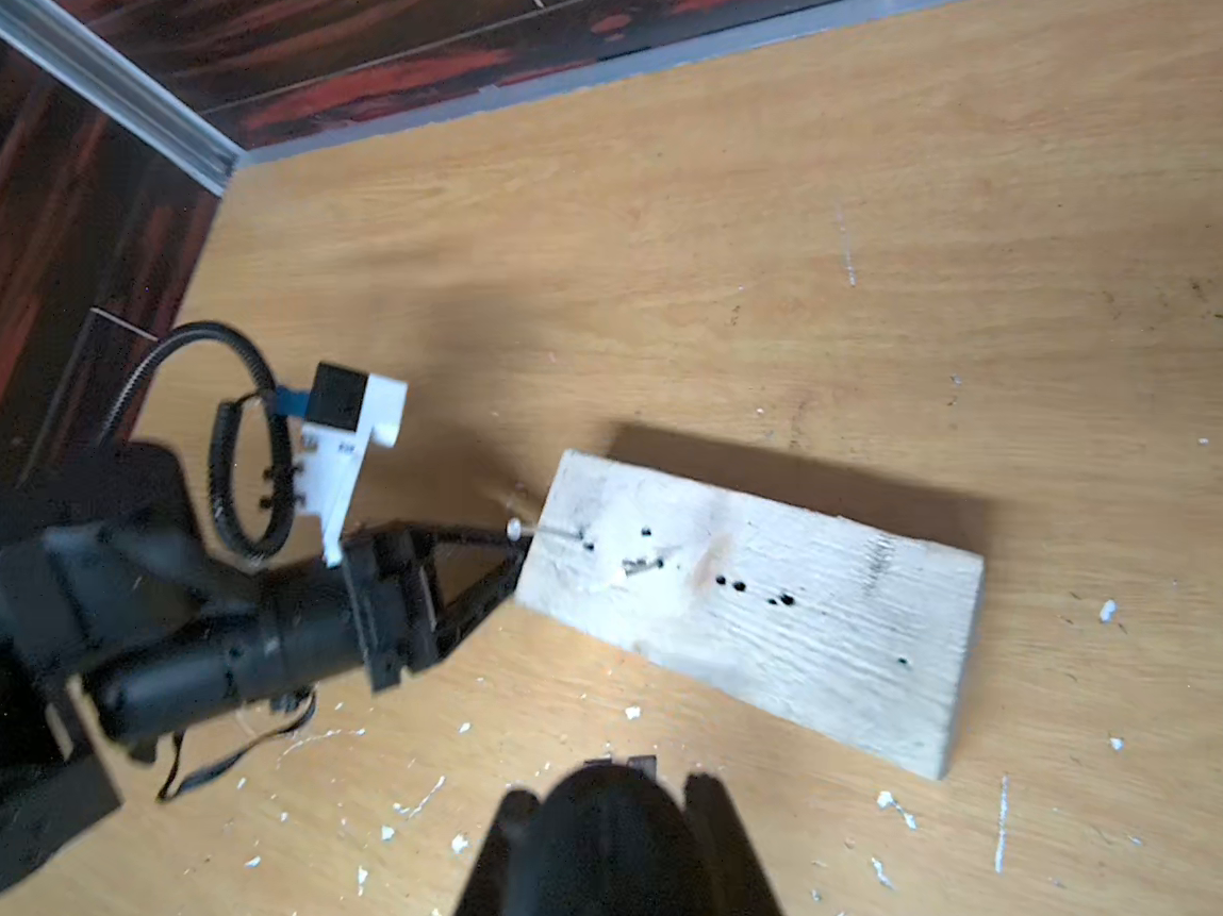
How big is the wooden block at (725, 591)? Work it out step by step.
Real size ≈ 19.5 cm
Edges: (539, 530), (962, 669)
Apparent size = √((962 - 539)² + (669 - 530)²) = 445 px
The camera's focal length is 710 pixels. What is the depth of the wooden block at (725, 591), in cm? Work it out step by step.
Depth = focal length × real size / apparent size = 710 × 19.5 / 445 = 31.1 cm
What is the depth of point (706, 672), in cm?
30.8
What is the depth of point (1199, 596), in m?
0.268
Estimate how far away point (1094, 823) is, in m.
0.261
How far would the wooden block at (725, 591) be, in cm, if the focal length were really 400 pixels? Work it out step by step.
Depth = focal length × real size / apparent size = 400 × 19.5 / 445 = 17.5 cm
